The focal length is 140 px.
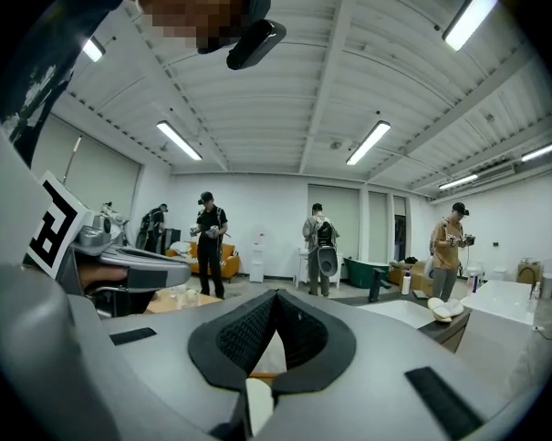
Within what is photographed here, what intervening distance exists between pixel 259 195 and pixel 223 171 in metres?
1.122

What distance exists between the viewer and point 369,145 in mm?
1680

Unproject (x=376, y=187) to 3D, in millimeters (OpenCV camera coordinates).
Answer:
(2832, -961, 3358)

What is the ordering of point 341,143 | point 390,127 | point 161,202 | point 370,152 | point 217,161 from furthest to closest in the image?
point 161,202 > point 217,161 > point 370,152 > point 341,143 > point 390,127

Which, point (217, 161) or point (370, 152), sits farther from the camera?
point (217, 161)

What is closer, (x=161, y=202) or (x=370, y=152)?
(x=370, y=152)

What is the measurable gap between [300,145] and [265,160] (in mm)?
986

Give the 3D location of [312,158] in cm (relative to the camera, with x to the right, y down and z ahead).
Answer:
(81.2, -138.2, 290.1)

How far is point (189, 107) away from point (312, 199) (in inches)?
123.43

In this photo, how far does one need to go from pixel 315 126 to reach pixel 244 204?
231.9cm

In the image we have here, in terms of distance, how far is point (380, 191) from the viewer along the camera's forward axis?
3345 mm

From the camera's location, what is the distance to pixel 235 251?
10.493ft

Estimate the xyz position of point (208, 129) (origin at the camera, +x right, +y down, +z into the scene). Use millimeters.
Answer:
(-1201, -1626, 2082)

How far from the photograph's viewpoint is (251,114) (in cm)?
177.0

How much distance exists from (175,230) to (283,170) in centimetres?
314.4

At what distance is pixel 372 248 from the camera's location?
10.646 feet

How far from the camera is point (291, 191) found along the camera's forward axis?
337.9cm

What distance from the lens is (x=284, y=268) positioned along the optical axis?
10.283ft

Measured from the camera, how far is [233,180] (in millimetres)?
3436

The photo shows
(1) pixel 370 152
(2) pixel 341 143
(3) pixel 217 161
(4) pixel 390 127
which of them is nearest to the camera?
(4) pixel 390 127

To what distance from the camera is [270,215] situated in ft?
10.842

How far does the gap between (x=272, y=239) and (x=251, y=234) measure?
0.514 metres

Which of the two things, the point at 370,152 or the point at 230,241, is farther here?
the point at 230,241
